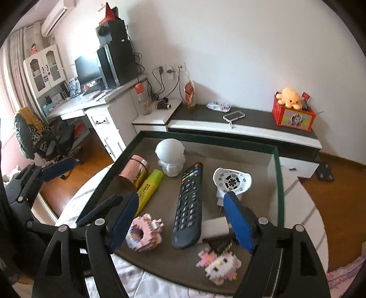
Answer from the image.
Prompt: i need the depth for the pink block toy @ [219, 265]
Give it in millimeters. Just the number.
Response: 126

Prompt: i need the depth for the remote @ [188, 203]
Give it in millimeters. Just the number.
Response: 181

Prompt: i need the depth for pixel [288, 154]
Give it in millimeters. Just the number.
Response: 795

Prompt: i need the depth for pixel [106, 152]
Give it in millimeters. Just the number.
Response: 1561

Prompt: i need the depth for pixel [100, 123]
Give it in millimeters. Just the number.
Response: 941

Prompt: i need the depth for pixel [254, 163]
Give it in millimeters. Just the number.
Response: 249

